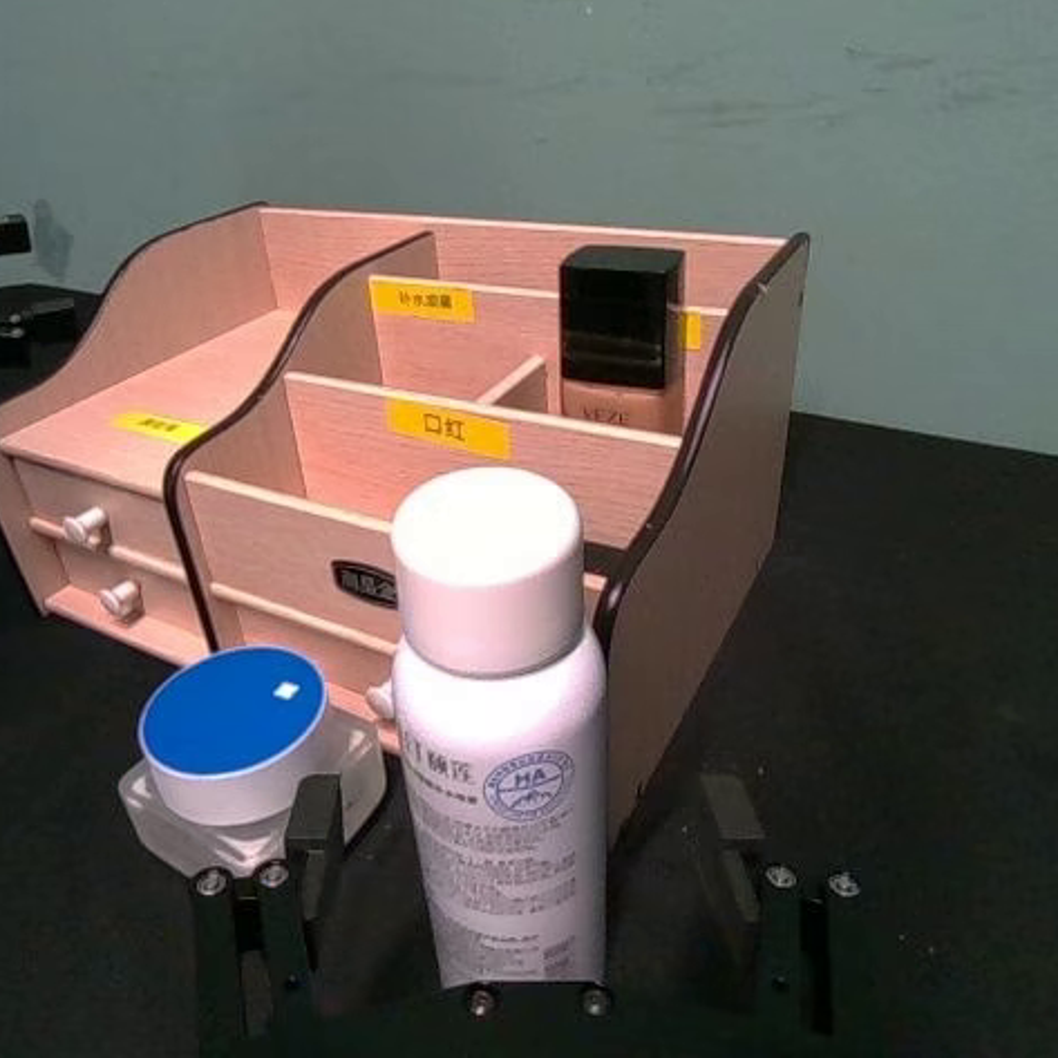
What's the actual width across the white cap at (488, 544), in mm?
33 mm.
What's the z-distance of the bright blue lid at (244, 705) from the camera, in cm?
25.3 cm.
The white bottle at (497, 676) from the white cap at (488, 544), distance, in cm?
2.5 cm.
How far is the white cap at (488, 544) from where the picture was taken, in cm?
15.6 cm.
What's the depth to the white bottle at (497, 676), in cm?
16.0 cm.
